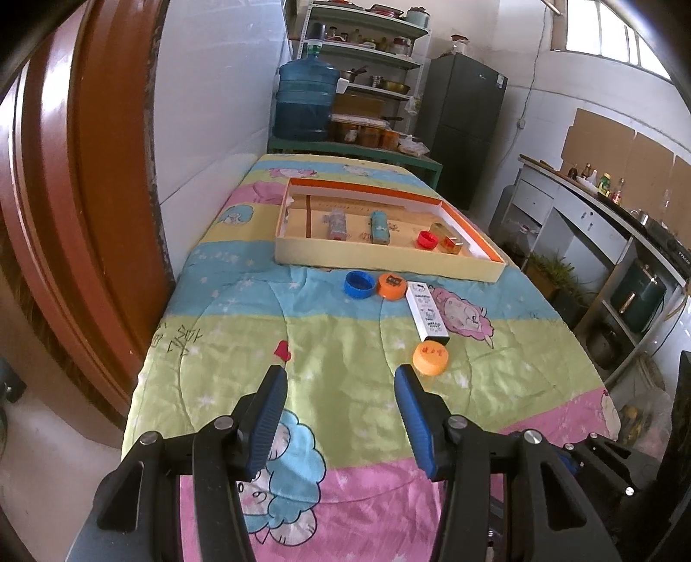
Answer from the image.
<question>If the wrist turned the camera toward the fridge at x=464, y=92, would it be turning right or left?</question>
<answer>right</answer>
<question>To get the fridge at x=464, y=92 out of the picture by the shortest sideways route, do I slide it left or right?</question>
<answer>right</answer>
